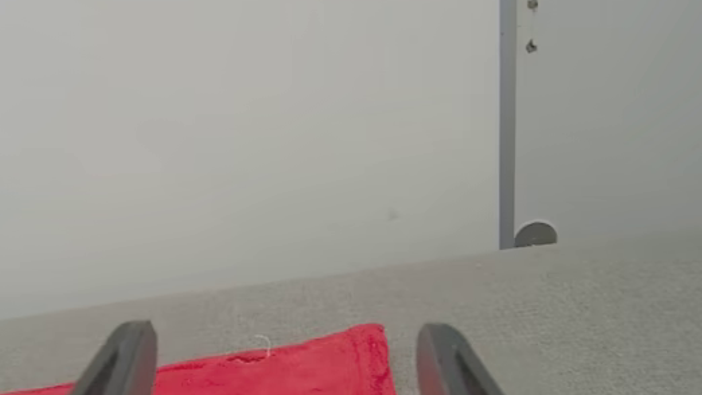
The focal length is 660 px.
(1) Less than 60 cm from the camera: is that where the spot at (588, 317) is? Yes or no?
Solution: yes
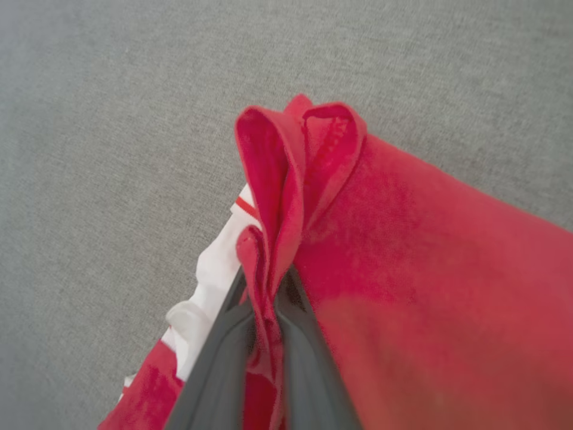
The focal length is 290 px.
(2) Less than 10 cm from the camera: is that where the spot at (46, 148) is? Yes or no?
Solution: no
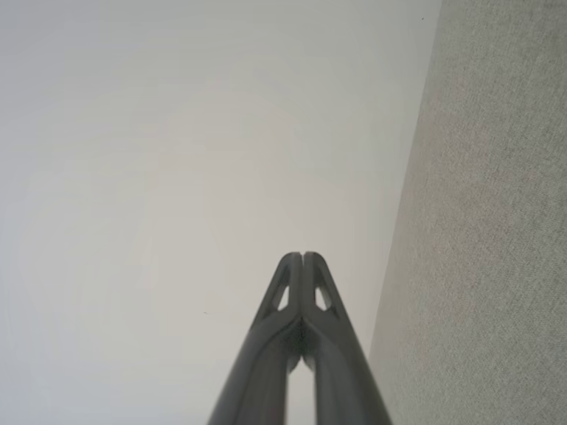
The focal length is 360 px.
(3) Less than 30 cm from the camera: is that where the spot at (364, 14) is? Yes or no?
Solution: no
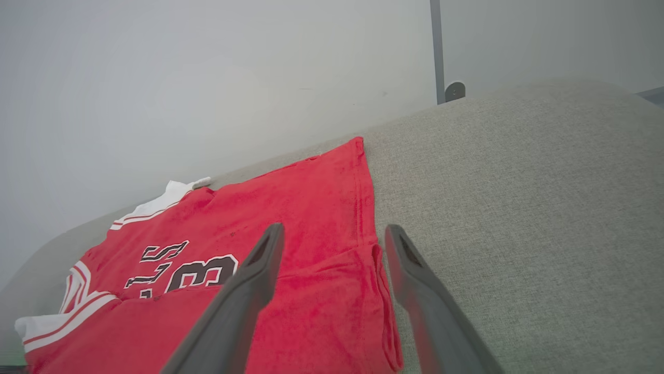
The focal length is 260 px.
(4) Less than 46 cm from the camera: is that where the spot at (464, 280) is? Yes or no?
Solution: yes
